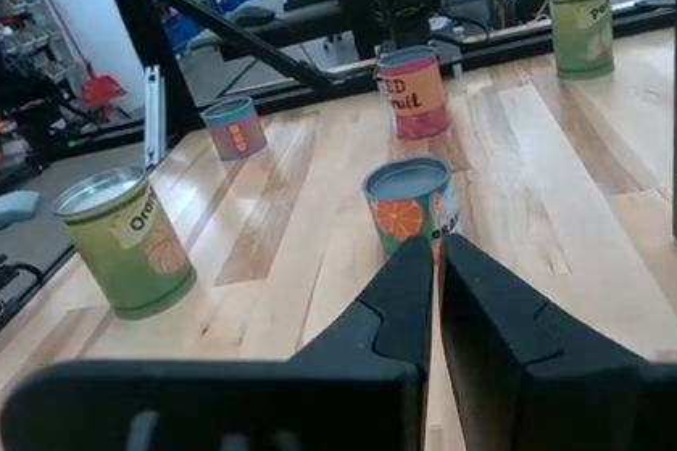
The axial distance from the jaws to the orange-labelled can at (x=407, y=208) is 21.9 cm.
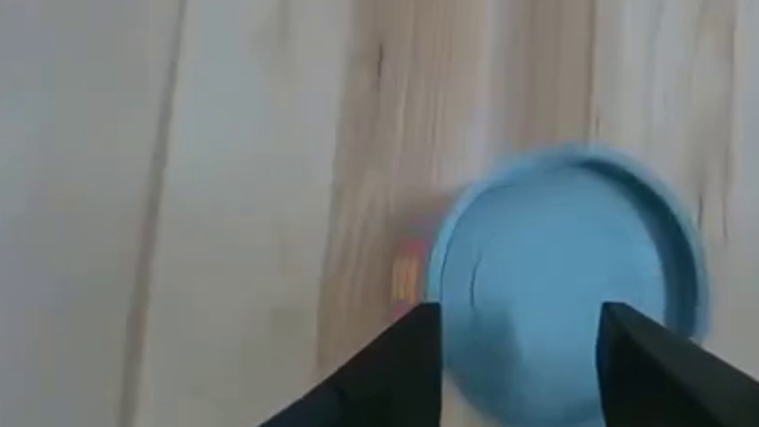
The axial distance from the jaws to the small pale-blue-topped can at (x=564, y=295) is 2.6 cm.
